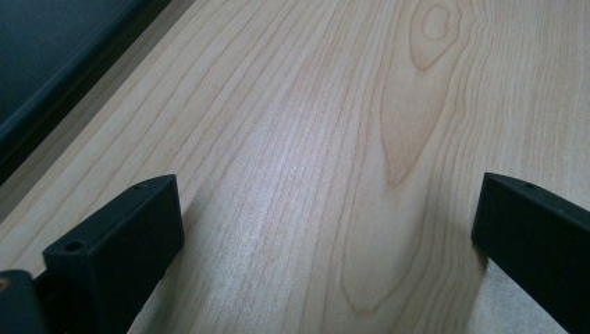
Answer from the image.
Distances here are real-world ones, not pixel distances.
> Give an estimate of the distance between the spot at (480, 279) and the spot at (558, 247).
About 1.5 in
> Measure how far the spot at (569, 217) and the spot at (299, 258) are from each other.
About 3.2 in
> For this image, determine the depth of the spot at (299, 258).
About 4.6 in
